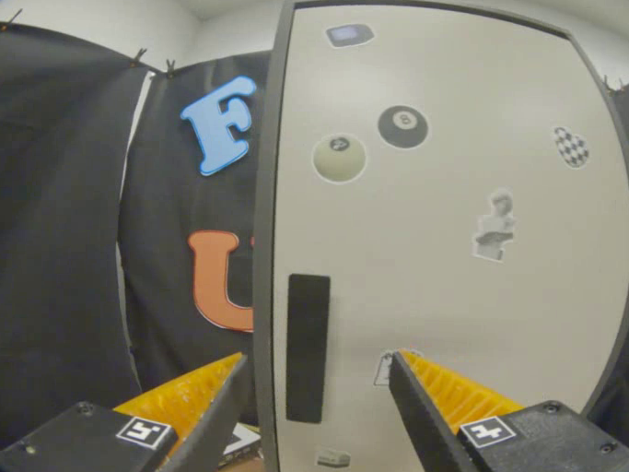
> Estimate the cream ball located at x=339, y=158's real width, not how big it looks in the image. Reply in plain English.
From the image, the width of the cream ball located at x=339, y=158 is estimated at 4.5 cm.
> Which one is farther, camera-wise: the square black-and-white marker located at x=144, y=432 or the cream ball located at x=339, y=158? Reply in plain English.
For the square black-and-white marker located at x=144, y=432 versus the cream ball located at x=339, y=158, the deeper object is the cream ball.
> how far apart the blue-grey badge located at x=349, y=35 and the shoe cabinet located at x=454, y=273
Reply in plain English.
The 3D distance between the blue-grey badge located at x=349, y=35 and the shoe cabinet located at x=454, y=273 comes to 29.7 cm.
